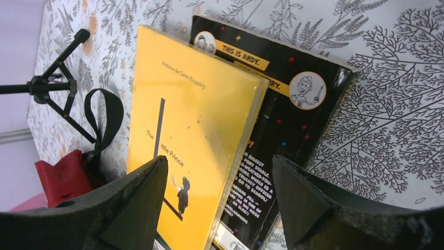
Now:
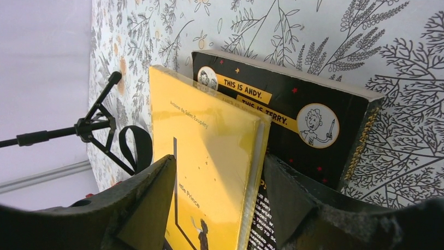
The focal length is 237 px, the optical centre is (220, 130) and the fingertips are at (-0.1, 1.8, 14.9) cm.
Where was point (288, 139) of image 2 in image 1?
[278, 102]
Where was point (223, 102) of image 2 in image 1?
[226, 65]
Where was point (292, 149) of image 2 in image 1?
[281, 110]
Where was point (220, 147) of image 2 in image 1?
[215, 107]
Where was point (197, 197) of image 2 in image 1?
[182, 156]
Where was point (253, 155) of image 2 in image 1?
[248, 115]
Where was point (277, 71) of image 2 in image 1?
[277, 41]
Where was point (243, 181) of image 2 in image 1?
[236, 143]
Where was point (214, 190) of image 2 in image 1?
[202, 147]
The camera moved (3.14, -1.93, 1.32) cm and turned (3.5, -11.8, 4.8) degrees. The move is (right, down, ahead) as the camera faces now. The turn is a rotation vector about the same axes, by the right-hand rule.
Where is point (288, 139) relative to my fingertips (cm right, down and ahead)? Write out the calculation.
Match in image 1: (278, 102)
Lens distortion: small
Without the rotation = (278, 102) rotated by (-3.5, 11.8, -4.8) degrees = (330, 108)
Parallax in x = 330 - 288 = 42 px
Pixels from centre = 330 - 220 = 110 px
Depth = (focal length * move right - pixels from centre * move ahead) / parallax = (237 * 3.14 - 110 * 1.32) / 42 = (744.18 - 145.2) / 42 = 598.98 / 42 = 14.3 cm
Right of the camera = (x - centre x) * depth / focal length = (288 - 220) * 14.3 / 237 = 4.1 cm
Down from the camera = (y - centre y) * depth / focal length = (139 - 130) * 14.3 / 237 = 0.5 cm
From the fingertips = (right, down, depth) - fingertips = (4.1, 0.5, 14.3) - (-0.1, 1.8, 14.9) = (4.2, -1.3, -0.6) cm
Would the fingertips close on that exact spot? maybe
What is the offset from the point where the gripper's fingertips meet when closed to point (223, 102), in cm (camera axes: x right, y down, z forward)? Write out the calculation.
Match in image 1: (226, 65)
Lens distortion: small
Without the rotation = (226, 65) rotated by (-3.5, 11.8, -4.8) degrees = (270, 77)
Parallax in x = 270 - 223 = 47 px
Pixels from centre = 270 - 220 = 50 px
Depth = (focal length * move right - pixels from centre * move ahead) / parallax = (237 * 3.14 - 50 * 1.32) / 47 = (744.18 - 66) / 47 = 678.18 / 47 = 14.4 cm
Right of the camera = (x - centre x) * depth / focal length = (223 - 220) * 14.4 / 237 = 0.2 cm
Down from the camera = (y - centre y) * depth / focal length = (102 - 130) * 14.4 / 237 = -1.7 cm
From the fingertips = (right, down, depth) - fingertips = (0.2, -1.7, 14.4) - (-0.1, 1.8, 14.9) = (0.3, -3.5, -0.5) cm
Would the fingertips close on that exact spot? no
